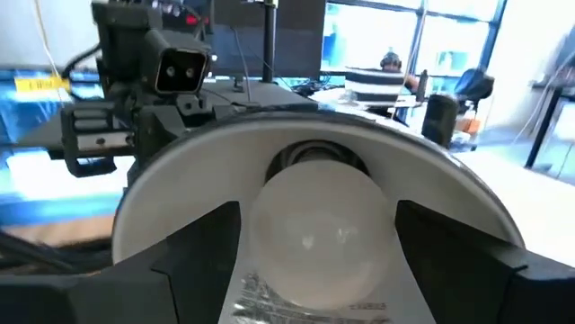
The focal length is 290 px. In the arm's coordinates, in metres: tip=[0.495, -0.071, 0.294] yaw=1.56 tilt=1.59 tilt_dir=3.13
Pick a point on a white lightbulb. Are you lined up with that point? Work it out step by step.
White lightbulb: pixel (314, 235)
Going straight down, the gripper lands at: (314, 272)
Error right in the picture ≈ -0.001 m
Error up in the picture ≈ 0.007 m
Picture right, in the arm's axes = (cos(yaw), sin(yaw)) = (cos(1.56), sin(1.56)) = (0.011, 1.000)
Picture up, in the arm's axes = (-sin(yaw), cos(yaw)) = (-1.000, 0.011)
Move = error right × picture right + error up × picture up = -0.001 × (0.011, 1.000) + 0.007 × (-1.000, 0.011) = (-0.007, -0.001) m
Target = tip + move = (0.495, -0.071) + (-0.007, -0.001) = (0.488, -0.072) m
Distance to move = √((-0.007)² + (-0.001)²) = 0.007 m
Lined up (within 0.02 m)? 0.007 < 0.02, so yes
